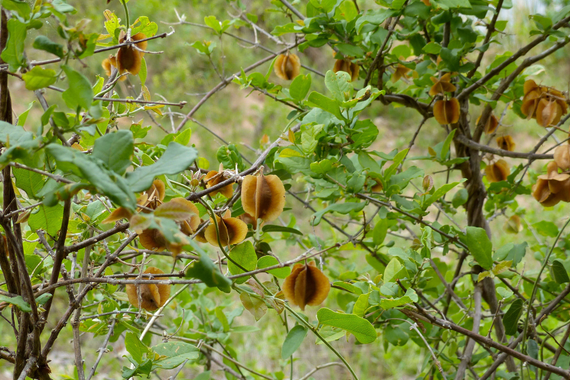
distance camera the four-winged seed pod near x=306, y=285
roughly 50.1 cm
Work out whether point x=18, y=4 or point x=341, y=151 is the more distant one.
point x=341, y=151
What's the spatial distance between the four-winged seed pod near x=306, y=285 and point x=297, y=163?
roughly 10.5 cm
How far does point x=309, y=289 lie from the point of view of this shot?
roughly 50.2 cm
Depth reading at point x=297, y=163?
roughly 56.5 cm
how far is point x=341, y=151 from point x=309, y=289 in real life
roughly 13.3 cm
